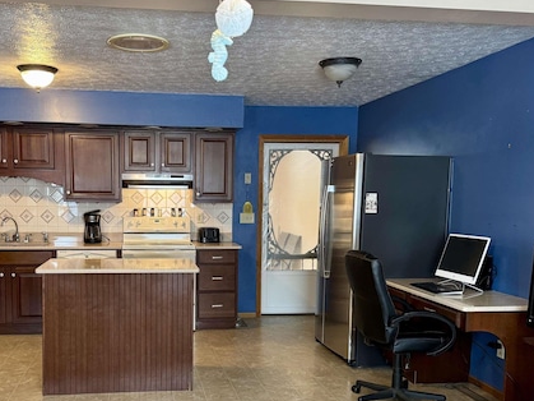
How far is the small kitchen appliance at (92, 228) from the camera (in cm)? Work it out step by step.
Edge pixels: (92, 210), (93, 243)
Actual size ≈ 35.6 cm
Apparent size = √((93 − 92)² + (243 − 210)²) = 33 px
Focal length ≈ 530 px
Depth = focal length × actual size / apparent size = 530 × 35.6 / 33 = 571.8 cm
